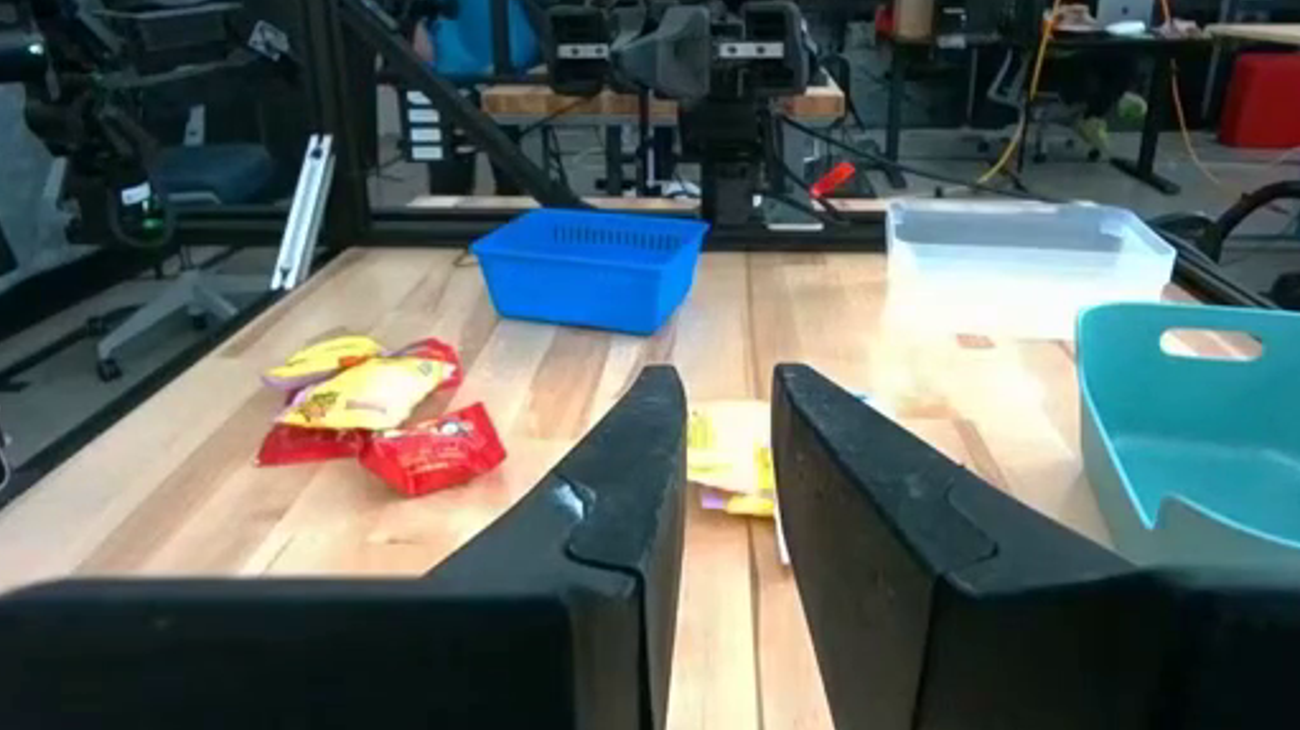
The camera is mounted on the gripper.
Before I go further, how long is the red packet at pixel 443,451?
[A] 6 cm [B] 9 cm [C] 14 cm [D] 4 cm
[A]
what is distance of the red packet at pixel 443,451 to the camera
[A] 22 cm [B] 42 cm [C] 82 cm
[B]
